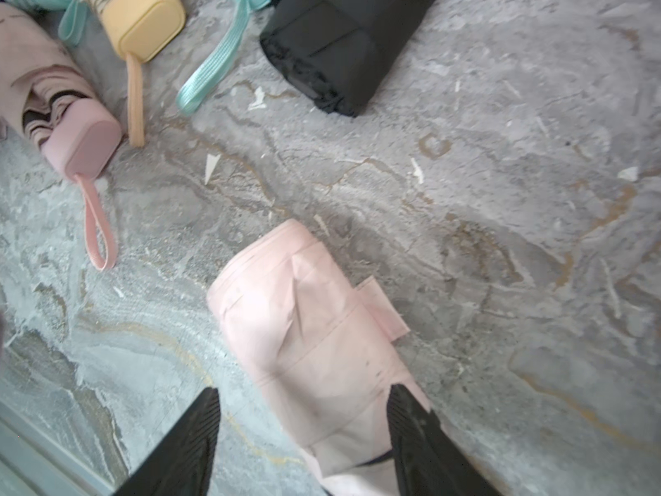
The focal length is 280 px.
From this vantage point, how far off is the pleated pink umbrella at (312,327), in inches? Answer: Roughly 4.5 inches from the viewpoint.
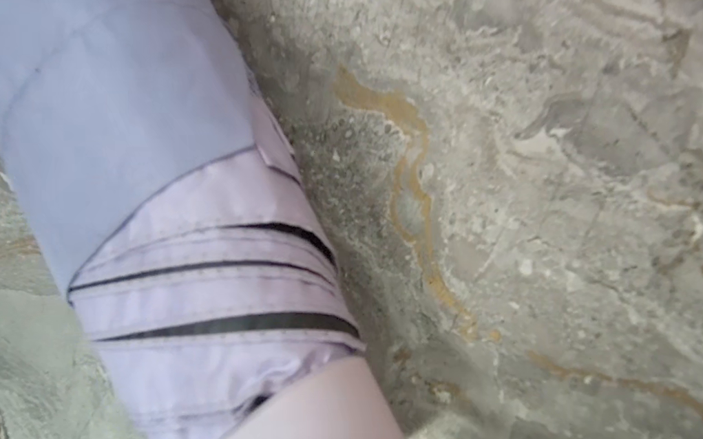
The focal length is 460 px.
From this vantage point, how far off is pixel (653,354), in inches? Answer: Roughly 3.6 inches from the viewpoint.
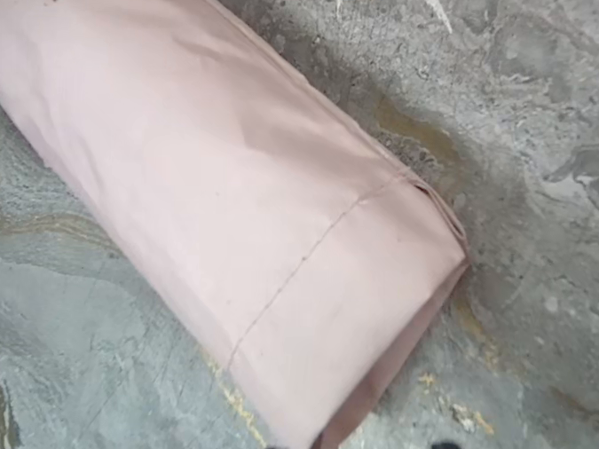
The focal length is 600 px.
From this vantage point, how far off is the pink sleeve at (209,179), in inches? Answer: Roughly 5.8 inches from the viewpoint.
